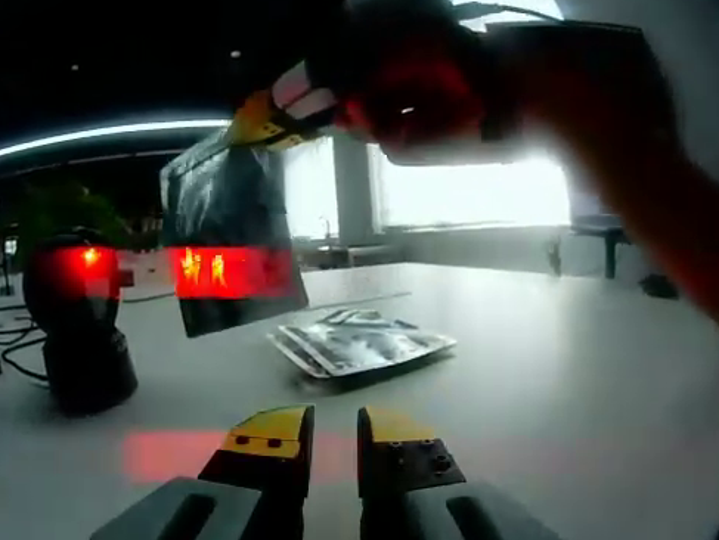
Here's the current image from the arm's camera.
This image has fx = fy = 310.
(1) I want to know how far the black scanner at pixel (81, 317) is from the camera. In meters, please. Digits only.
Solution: 0.154
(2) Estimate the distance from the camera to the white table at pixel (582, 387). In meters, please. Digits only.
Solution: 0.185
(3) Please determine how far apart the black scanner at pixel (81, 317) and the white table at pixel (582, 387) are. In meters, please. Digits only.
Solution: 0.377
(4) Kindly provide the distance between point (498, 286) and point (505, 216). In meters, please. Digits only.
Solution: 0.838
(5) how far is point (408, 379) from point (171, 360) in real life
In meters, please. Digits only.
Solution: 0.274
